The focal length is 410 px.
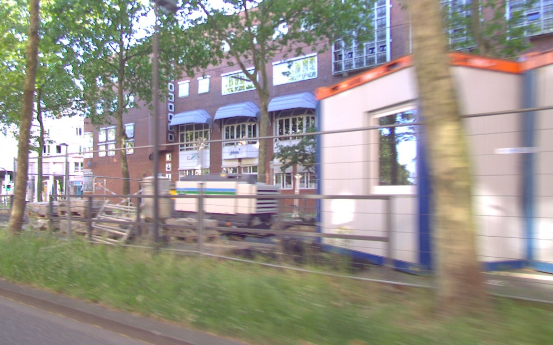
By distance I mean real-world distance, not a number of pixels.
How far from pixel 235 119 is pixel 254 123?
2486 millimetres

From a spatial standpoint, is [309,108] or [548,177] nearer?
[548,177]

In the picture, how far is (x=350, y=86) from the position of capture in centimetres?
661

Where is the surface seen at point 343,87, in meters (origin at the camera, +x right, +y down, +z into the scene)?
(1.05, -1.31, 6.74)

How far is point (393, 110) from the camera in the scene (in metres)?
5.96

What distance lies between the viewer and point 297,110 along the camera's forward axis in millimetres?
33617

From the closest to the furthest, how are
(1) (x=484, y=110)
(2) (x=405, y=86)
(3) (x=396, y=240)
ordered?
(1) (x=484, y=110) < (3) (x=396, y=240) < (2) (x=405, y=86)

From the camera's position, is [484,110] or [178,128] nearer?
[484,110]

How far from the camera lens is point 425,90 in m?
5.26

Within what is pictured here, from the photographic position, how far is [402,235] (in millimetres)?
5539

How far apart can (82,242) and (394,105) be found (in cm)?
609

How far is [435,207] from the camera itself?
5209 mm

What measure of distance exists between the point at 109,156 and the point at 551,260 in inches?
1832

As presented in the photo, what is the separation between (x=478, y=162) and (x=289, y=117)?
29.5 meters

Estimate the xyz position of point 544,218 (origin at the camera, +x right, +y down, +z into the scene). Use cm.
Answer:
(341, 58, 573)

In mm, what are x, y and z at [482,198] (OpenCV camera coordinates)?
(1920, 247, 4134)

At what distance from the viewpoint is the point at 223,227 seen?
20.5 ft

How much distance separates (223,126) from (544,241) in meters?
32.4

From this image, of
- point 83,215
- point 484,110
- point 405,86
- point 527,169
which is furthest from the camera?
point 527,169

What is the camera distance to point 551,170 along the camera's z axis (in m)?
5.66

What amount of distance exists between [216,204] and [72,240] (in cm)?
330

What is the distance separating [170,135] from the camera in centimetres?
4053

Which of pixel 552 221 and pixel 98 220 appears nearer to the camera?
pixel 552 221
